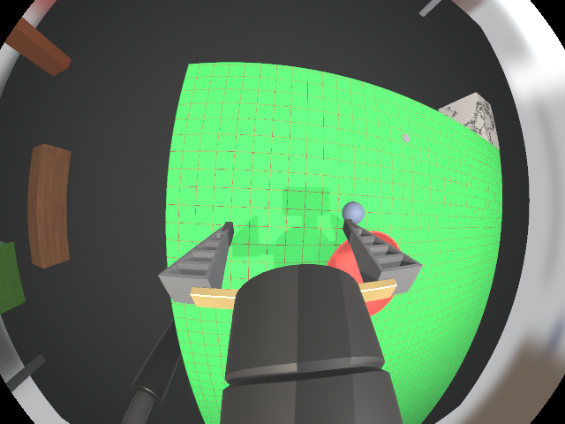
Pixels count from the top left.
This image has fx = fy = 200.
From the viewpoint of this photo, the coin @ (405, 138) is 349 mm away.
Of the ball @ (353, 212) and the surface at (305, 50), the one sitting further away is the surface at (305, 50).
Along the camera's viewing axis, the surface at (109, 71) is 807 mm out.
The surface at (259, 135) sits 310 mm from the camera.
